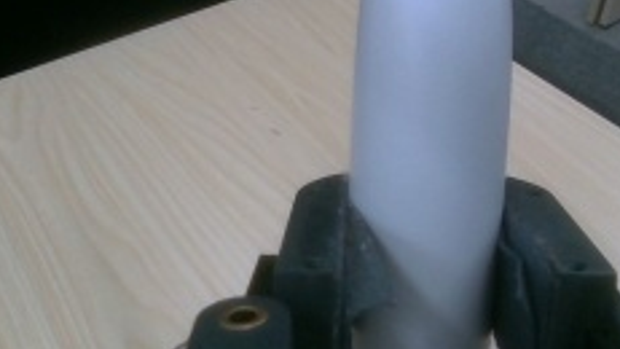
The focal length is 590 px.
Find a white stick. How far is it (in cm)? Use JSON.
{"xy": [433, 30], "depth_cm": 7.9}
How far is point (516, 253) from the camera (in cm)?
8.1
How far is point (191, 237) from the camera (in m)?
0.355
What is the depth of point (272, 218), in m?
0.366
